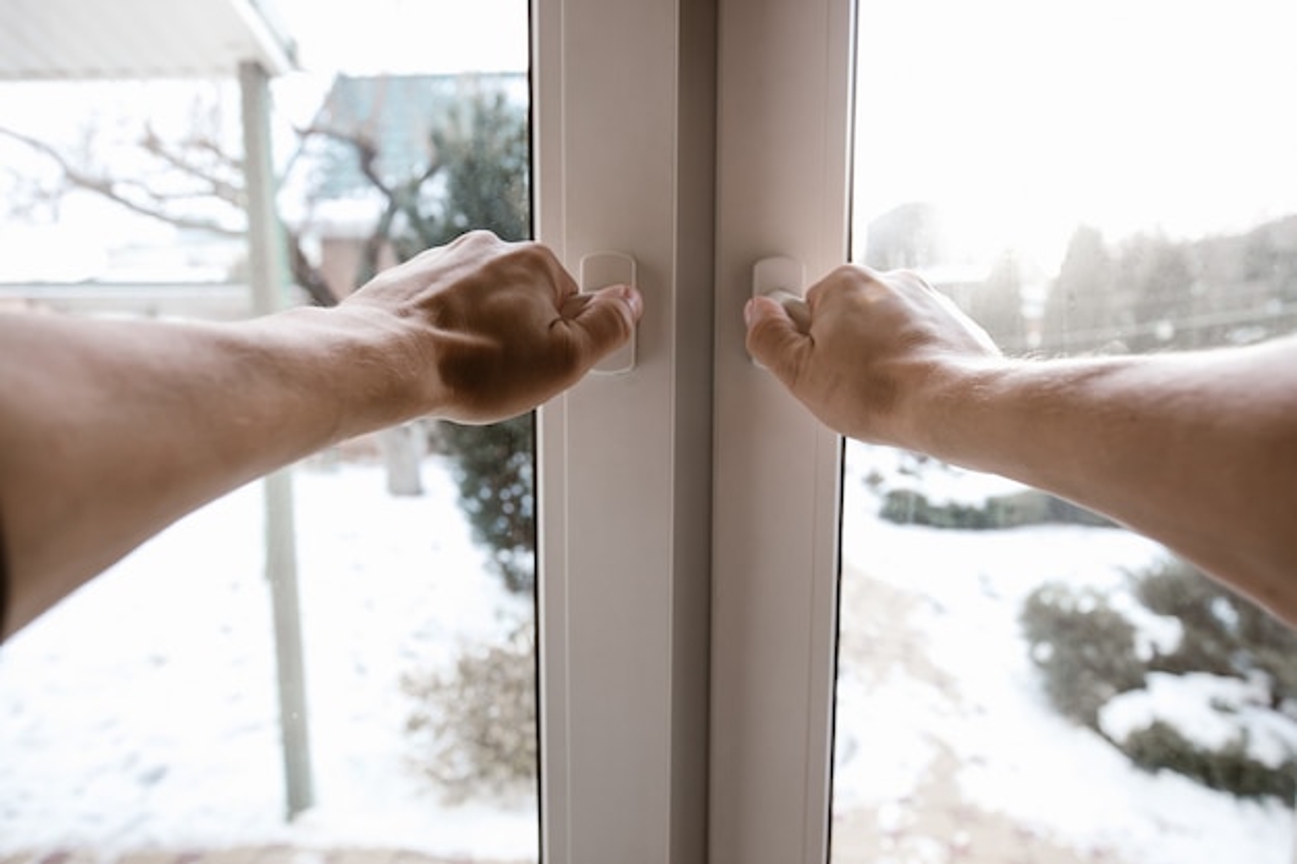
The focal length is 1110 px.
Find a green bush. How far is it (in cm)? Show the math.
Location: (477, 720)
Edges: (452, 800), (521, 626)
Span in pixels = √((521 - 452)² + (800 - 626)²) = 187 px
Physical span ≈ 75.0 cm
Distance = focal length · physical span / span in pixels = 1110 · 75.0 / 187 = 445.2 cm
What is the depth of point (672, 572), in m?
4.144
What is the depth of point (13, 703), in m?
4.242
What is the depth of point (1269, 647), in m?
3.746
